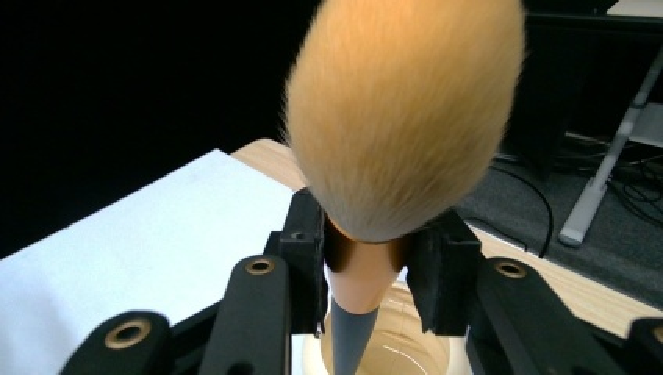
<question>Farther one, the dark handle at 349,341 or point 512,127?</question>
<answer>Point 512,127, by depth.</answer>
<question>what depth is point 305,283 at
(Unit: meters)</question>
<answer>It's 0.076 meters away.</answer>
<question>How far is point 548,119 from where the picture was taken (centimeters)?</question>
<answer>Estimated at 117.0 centimeters.</answer>
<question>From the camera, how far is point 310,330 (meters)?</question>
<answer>Roughly 0.078 meters from the viewpoint.</answer>
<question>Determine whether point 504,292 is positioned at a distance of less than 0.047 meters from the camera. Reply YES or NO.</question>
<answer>NO.</answer>
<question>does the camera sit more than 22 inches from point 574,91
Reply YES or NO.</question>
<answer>YES.</answer>
